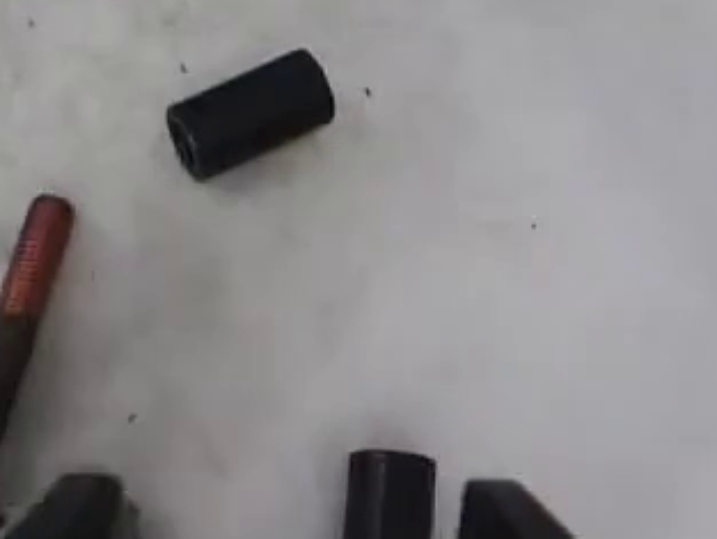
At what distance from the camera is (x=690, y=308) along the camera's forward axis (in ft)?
0.843

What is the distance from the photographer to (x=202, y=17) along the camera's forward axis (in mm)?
254

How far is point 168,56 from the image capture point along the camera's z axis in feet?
0.819

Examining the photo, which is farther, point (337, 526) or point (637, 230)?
point (637, 230)

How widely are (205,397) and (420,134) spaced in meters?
0.077

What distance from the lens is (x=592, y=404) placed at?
0.246m

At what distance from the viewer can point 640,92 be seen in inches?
10.62

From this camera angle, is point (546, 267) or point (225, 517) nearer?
point (225, 517)

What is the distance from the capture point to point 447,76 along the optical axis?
26.1 centimetres

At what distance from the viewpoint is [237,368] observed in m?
0.233

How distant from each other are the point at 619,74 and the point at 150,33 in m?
0.109

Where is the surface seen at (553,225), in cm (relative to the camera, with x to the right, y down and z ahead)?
(4.3, -1.0, 25.6)

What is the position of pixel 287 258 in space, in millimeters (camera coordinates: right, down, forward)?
(-15, -2, 242)

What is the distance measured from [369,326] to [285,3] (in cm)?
7.8

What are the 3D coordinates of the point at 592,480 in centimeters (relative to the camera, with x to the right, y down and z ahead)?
(4.8, 4.4, 24.2)

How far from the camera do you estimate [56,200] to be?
22.8cm

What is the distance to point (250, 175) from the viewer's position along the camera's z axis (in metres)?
0.245

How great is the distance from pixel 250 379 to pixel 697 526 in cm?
9.8

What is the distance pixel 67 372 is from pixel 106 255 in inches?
1.02

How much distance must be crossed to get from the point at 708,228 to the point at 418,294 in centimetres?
7.0

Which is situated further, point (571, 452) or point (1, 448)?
point (571, 452)
